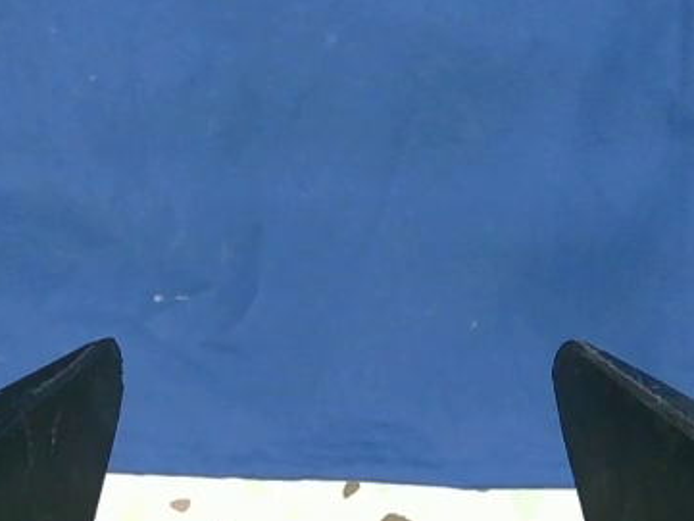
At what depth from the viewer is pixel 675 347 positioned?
0.278 m

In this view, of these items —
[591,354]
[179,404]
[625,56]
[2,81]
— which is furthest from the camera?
[179,404]

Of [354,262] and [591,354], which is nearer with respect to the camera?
[591,354]

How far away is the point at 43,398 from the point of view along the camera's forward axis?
11.1 cm

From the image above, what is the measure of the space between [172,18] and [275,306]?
0.114 m

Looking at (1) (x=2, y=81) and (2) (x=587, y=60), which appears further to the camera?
(1) (x=2, y=81)

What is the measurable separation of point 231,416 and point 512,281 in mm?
129

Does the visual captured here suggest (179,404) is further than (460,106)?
Yes

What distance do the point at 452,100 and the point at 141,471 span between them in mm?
208

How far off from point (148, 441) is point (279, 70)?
16.9cm

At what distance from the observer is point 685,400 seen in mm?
110

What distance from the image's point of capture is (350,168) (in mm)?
280

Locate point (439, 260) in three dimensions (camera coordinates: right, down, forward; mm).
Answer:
(35, 0, 287)

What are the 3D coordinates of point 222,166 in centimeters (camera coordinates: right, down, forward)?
(-4.7, -3.5, 28.4)

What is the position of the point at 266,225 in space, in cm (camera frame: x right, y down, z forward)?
(-3.1, -1.3, 29.0)

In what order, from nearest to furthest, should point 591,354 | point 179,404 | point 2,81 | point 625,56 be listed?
point 591,354 < point 625,56 < point 2,81 < point 179,404

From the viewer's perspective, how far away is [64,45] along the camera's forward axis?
0.901ft

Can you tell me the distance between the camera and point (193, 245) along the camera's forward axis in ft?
0.969

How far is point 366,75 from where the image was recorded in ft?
0.883

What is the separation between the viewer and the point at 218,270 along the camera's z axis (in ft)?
0.977

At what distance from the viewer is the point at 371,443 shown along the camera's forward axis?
0.312 metres

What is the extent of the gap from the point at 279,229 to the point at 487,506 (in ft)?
0.500

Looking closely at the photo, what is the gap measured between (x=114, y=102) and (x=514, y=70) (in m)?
0.145
